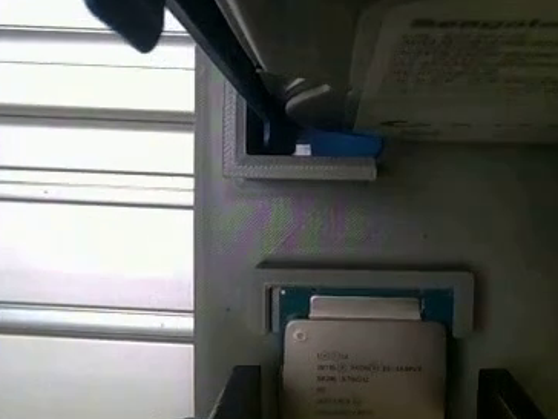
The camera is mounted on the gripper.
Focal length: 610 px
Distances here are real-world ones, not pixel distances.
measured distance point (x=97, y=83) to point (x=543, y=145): 4.9 inches.
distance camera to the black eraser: No black eraser in view.
